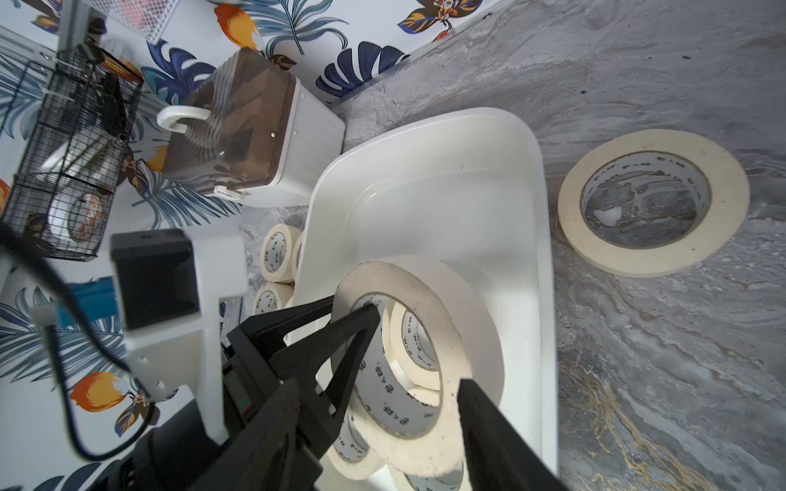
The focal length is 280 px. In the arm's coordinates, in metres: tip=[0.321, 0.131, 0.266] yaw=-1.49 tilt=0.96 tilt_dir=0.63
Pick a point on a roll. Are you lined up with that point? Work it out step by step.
Roll: pixel (659, 152)
Where the gripper would land if lowered vertically: (449, 379)
Gap right in the image ≈ 0.132 m
Gap up in the image ≈ 0.160 m
Image right, in the arm's axes = (cos(yaw), sin(yaw)) = (cos(-1.49), sin(-1.49)) = (0.081, -0.997)
Image up, in the arm's axes = (-sin(yaw), cos(yaw)) = (0.997, 0.081)
Move = gap right × image right + gap up × image up = 0.132 × (0.081, -0.997) + 0.160 × (0.997, 0.081) = (0.170, -0.119) m
Target = tip + move = (0.321, 0.131) + (0.170, -0.119) = (0.491, 0.012) m
Length of the move = √(0.170² + (-0.119)²) = 0.208 m
Lined up (within 0.02 m)? 0.208 ≥ 0.02, so no
